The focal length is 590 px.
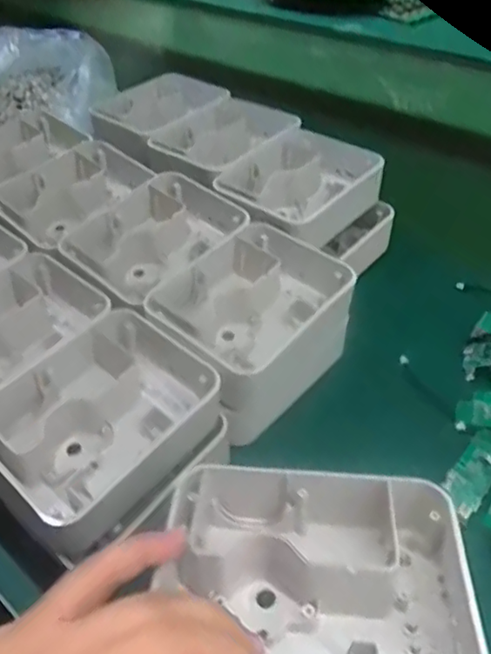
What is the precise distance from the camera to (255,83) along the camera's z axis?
0.75m

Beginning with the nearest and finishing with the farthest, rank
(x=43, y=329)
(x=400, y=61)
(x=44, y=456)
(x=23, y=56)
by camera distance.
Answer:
1. (x=44, y=456)
2. (x=43, y=329)
3. (x=23, y=56)
4. (x=400, y=61)

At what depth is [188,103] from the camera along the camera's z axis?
615mm

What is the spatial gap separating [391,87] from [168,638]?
0.73m

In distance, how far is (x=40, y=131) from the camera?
552 millimetres

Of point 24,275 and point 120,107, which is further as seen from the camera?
point 120,107

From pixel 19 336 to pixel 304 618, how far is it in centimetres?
26.7

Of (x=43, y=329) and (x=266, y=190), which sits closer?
(x=43, y=329)

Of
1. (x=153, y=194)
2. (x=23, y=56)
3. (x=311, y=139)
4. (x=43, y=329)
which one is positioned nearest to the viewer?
(x=43, y=329)

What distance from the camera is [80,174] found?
0.52 m

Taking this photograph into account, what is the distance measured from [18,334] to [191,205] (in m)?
0.18

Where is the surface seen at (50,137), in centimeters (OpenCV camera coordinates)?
(-19.7, -19.1, 57.0)

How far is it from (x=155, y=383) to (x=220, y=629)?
0.19 metres

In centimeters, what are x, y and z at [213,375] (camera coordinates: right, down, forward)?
(-2.0, 2.9, 35.8)

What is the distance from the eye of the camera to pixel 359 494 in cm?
29.7

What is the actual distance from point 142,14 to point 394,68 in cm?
58.6

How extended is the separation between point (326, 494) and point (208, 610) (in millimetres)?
91

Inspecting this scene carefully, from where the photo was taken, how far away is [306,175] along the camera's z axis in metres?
0.51

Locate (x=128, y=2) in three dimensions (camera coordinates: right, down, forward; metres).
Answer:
(-0.229, -0.636, 1.097)

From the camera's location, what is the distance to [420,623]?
0.27 metres

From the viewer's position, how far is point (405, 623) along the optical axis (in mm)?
269

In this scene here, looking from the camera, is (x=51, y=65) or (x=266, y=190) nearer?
(x=266, y=190)

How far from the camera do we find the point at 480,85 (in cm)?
79.9
